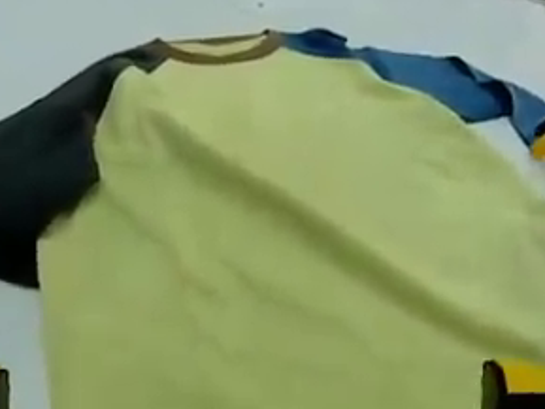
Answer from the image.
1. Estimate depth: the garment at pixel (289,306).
Somewhere near 19.2 centimeters.
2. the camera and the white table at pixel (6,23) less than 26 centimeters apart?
no
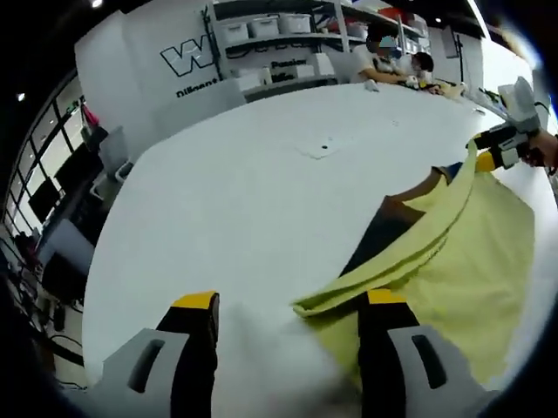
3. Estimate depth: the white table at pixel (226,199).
Somewhere near 23.6 centimeters.
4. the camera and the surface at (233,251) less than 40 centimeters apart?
yes
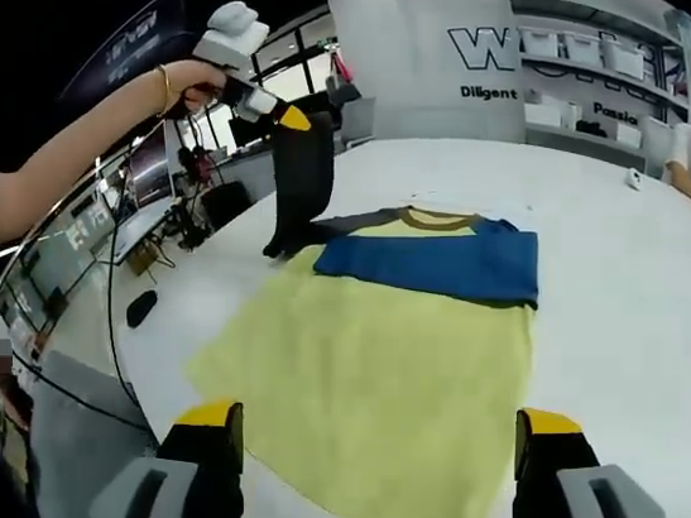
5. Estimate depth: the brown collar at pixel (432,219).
Somewhere near 42.0 centimeters.
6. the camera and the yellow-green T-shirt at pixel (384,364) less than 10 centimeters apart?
no
